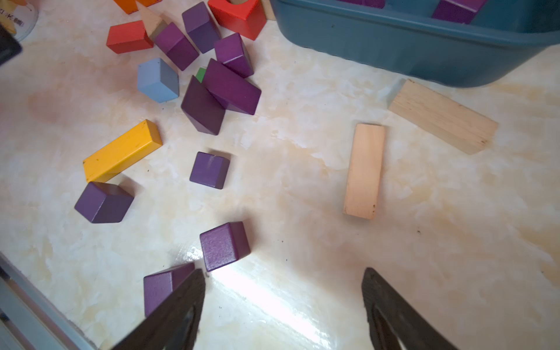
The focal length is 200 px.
<question>Reading this image like a line of English text, which would you reach first, the plain wood block at <463, 128> or the purple cube at <103, 202>?
(A) the plain wood block
(B) the purple cube</question>
<answer>B</answer>
<question>If the items were listed from top to bottom as they appear in the image, would the purple brick at <201, 28> come before the plain wood block at <463, 128>?
(A) no
(B) yes</question>
<answer>B</answer>
<question>If you push the purple cube at <103, 202> toward the centre of the photo, on which side of it are you, left or right?
(A) right
(B) left</question>
<answer>B</answer>
<question>Reading the picture like a line of English text, which of the purple brick at <201, 28> or the plain wood block at <463, 128> would you reach first?
(A) the plain wood block
(B) the purple brick</question>
<answer>B</answer>
